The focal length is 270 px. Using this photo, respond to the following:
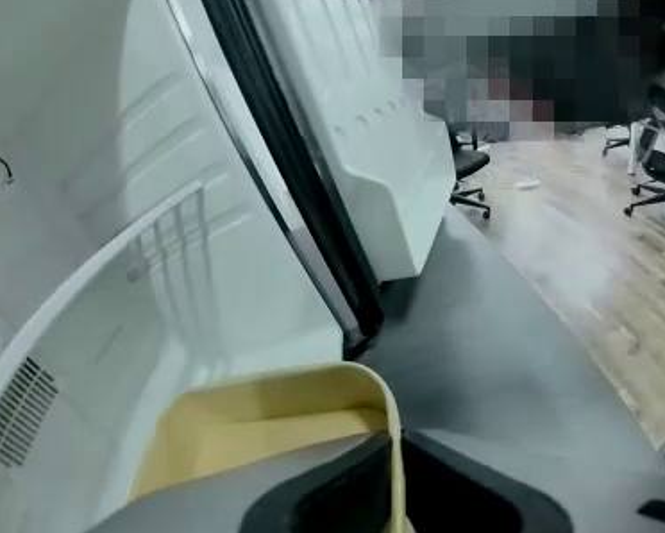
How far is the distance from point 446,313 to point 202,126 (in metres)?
0.349

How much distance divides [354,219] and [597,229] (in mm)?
1916

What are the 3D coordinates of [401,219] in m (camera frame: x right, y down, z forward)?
(0.070, -0.051, 0.275)

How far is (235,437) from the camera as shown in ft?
0.505

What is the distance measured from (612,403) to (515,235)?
1.734 m

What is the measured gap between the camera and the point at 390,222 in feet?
0.917

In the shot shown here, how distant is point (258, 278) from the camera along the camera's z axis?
0.944 ft

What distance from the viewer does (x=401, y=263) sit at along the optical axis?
0.308 m

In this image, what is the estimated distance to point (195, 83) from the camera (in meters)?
0.196

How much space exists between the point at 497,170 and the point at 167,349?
10.241ft

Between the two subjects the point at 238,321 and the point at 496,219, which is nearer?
the point at 238,321

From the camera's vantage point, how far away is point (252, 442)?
14.8 centimetres

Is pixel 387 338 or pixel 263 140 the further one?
pixel 387 338

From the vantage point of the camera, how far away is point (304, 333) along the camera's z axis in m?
0.332

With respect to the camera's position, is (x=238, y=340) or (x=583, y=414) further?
(x=238, y=340)

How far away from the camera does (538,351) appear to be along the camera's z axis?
23.6cm

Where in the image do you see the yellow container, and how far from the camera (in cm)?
[252,431], 15.2 cm

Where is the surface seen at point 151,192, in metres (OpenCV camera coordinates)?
(-0.171, -0.072, 0.239)
